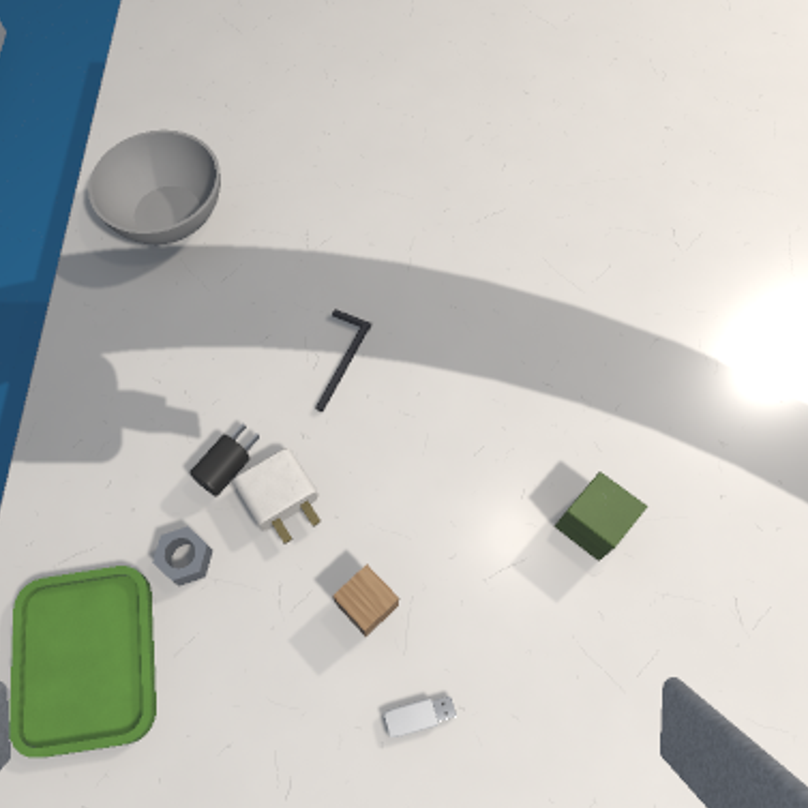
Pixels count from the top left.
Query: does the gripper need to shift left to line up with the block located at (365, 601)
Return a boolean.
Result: false
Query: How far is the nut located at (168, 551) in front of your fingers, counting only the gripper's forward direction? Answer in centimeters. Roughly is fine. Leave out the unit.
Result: 34
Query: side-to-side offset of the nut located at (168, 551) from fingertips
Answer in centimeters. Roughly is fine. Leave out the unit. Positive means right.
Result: -11
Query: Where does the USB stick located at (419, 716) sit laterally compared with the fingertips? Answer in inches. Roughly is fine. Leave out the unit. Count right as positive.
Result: 2
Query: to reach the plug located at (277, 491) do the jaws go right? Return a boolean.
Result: false
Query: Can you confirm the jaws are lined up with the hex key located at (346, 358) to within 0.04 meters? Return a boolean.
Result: false
